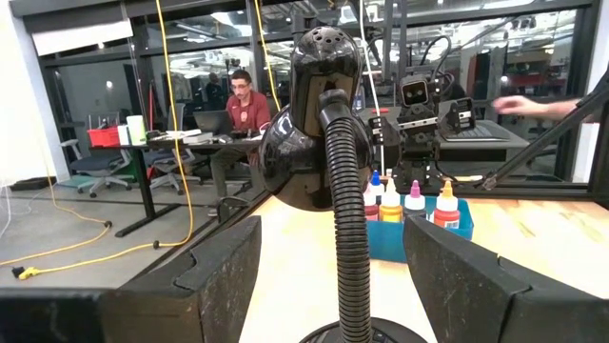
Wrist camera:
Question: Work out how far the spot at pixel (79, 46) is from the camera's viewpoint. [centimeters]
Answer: About 389.0 cm

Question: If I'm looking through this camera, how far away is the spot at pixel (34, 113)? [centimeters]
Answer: About 400.5 cm

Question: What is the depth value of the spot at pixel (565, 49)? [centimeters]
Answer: About 309.4 cm

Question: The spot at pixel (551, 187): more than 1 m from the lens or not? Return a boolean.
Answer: False

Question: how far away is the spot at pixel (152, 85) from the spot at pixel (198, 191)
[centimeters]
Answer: About 149.5 cm

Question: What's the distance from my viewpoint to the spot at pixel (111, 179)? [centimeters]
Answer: About 391.0 cm

